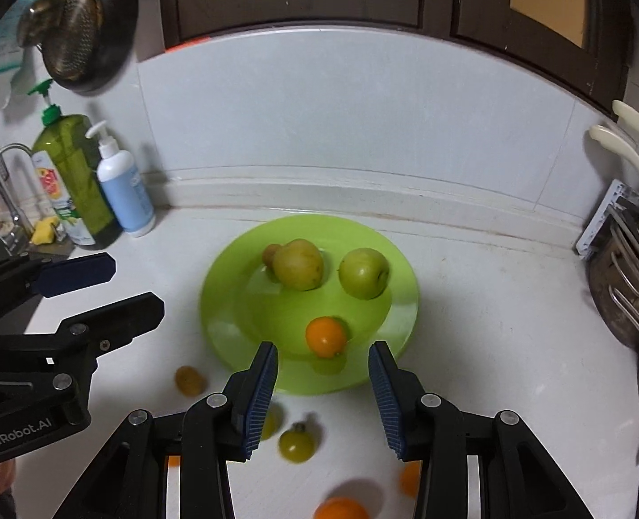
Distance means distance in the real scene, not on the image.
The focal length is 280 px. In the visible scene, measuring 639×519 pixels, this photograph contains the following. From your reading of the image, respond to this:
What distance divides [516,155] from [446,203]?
12.8cm

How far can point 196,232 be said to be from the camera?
36.3 cm

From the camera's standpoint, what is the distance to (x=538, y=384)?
199 mm

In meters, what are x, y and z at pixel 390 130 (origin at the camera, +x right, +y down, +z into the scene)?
(0.086, -0.158, 0.302)

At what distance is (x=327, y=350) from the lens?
21.5 cm

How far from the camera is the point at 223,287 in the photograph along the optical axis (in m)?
0.275

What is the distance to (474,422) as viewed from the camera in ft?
0.203

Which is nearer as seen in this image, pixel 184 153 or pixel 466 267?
pixel 466 267

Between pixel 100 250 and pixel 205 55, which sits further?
pixel 100 250

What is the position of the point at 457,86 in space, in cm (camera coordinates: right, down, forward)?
(15.7, -20.3, 24.2)

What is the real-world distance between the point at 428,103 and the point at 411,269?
0.648 ft

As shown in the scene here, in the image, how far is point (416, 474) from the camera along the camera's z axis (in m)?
0.142

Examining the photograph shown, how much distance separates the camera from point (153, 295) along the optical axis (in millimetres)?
110

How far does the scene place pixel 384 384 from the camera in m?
0.085

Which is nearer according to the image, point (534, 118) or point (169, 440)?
point (169, 440)

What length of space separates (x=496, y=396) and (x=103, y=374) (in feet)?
1.329

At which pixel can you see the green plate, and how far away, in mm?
(230, 325), 246 mm

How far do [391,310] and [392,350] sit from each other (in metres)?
0.045
